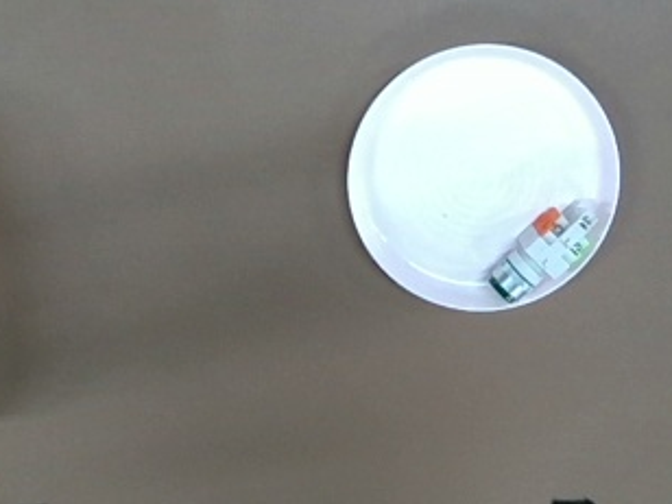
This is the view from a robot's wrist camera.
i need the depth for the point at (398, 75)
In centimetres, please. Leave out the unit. 57.4
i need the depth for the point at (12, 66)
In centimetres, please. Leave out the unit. 59.2
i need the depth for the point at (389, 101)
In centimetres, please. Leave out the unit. 57.0
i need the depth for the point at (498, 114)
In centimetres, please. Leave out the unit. 57.2
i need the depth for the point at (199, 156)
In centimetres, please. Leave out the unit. 59.9
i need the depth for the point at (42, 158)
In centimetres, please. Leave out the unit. 60.8
